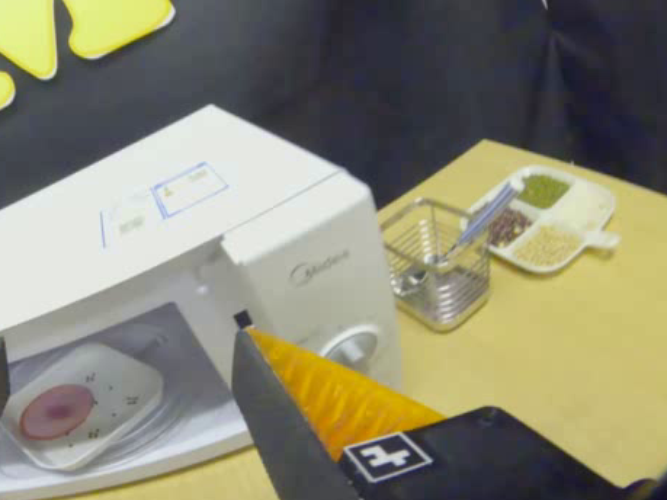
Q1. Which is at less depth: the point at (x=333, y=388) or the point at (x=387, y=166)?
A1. The point at (x=333, y=388).

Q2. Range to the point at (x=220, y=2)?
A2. 52.2 cm.

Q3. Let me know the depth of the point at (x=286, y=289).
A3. 24.5 cm.

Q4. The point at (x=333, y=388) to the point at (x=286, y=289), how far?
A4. 12.3 cm.

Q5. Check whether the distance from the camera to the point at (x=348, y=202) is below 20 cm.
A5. No.

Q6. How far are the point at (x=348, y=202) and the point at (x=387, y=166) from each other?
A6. 53.2 cm.

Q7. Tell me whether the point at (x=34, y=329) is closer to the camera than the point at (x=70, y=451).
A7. Yes.

